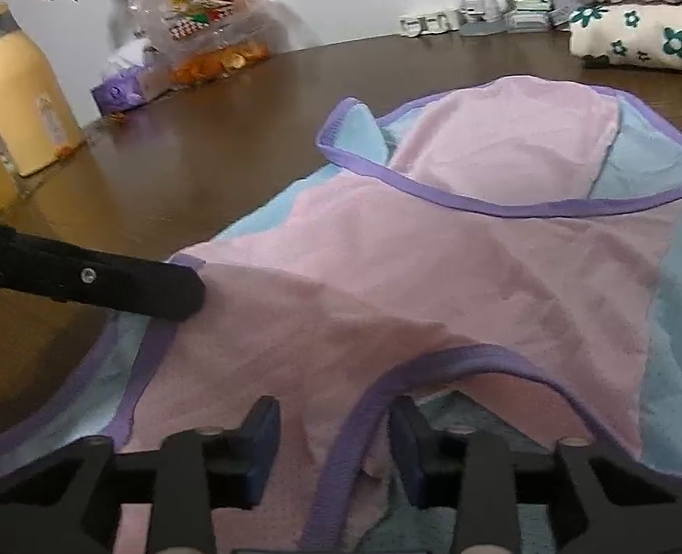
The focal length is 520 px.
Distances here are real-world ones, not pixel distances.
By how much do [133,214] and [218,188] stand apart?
0.087m

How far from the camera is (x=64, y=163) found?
2.521 feet

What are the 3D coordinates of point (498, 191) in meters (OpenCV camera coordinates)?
(0.085, -0.046, 0.275)

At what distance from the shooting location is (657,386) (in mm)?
142

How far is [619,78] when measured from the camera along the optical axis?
0.375 m

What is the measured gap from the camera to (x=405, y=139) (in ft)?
1.173

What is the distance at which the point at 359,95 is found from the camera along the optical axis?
1.702ft

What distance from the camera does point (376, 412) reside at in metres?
0.150

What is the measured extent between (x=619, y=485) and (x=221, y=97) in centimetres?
76.7

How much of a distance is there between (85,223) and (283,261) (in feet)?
0.980

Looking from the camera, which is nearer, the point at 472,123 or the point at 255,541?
the point at 255,541

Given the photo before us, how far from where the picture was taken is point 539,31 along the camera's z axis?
56.4 cm

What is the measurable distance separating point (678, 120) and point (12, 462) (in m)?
0.446

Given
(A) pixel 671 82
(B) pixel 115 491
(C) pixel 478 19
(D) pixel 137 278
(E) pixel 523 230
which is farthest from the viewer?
(C) pixel 478 19

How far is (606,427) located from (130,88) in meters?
0.999

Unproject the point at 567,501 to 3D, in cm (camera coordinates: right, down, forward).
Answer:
(3.6, 3.6, 7.4)

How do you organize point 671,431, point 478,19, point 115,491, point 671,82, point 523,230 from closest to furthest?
point 115,491 < point 671,431 < point 523,230 < point 671,82 < point 478,19

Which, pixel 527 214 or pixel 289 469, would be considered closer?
pixel 289 469

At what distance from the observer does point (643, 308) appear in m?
0.173

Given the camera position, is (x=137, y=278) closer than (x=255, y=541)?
No

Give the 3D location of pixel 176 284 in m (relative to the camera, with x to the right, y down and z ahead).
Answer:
(-0.056, 0.002, 0.174)

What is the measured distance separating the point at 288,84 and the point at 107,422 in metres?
0.553

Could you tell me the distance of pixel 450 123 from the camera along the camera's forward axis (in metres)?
0.377
